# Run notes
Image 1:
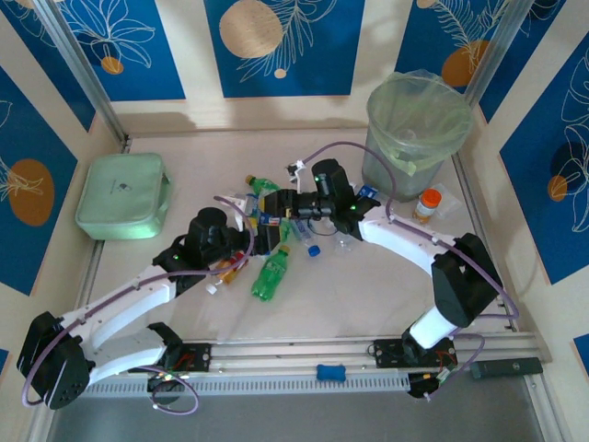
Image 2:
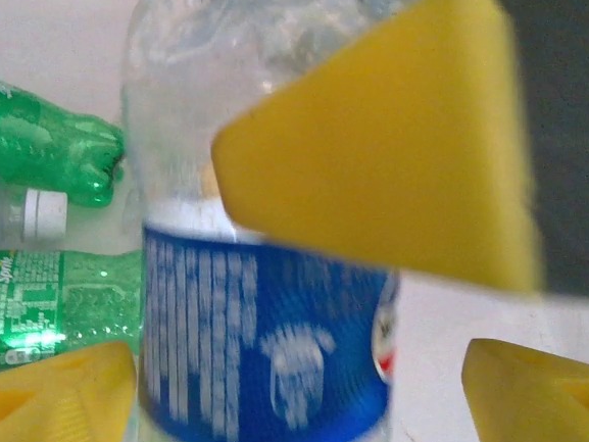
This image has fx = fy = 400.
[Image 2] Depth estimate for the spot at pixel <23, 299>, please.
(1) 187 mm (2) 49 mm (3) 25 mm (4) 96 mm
(1)
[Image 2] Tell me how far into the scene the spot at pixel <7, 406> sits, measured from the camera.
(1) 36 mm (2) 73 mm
(2)
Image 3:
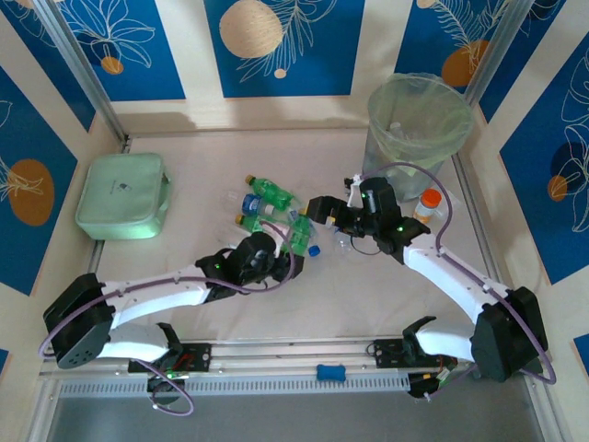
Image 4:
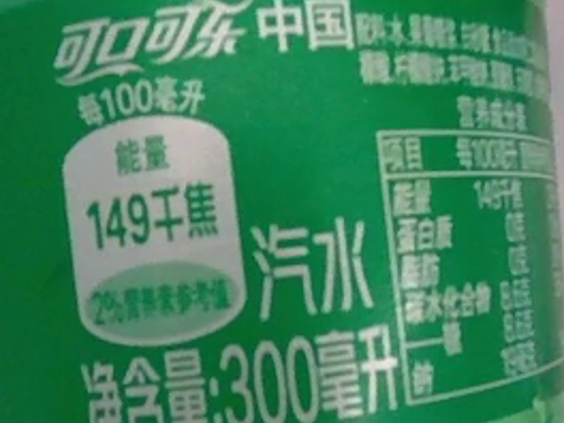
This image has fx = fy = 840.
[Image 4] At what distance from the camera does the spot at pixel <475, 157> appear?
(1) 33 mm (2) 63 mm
(2)
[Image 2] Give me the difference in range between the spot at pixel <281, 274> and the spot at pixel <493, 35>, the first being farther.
26 mm.
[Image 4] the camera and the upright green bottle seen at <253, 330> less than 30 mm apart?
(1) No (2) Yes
(1)
